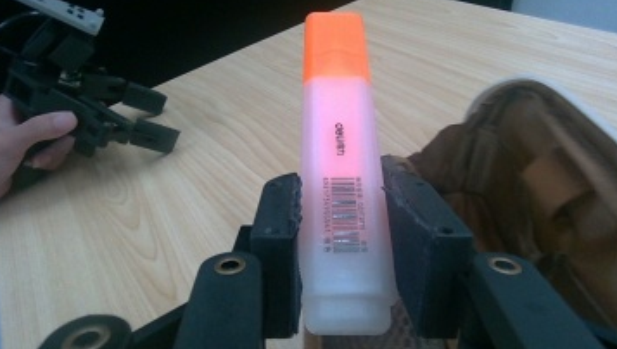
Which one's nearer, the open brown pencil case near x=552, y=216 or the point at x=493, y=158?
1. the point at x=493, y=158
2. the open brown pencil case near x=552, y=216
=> 2.
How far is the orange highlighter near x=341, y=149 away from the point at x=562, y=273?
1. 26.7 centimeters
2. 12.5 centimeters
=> 2.
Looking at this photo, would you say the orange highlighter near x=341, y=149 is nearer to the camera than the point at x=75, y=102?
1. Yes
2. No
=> 1.
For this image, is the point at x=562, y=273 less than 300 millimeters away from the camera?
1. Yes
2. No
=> 1.
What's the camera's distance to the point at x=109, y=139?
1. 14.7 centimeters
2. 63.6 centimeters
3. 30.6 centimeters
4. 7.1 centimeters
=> 3.
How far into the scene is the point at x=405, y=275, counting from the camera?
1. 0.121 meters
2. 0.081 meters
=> 2.
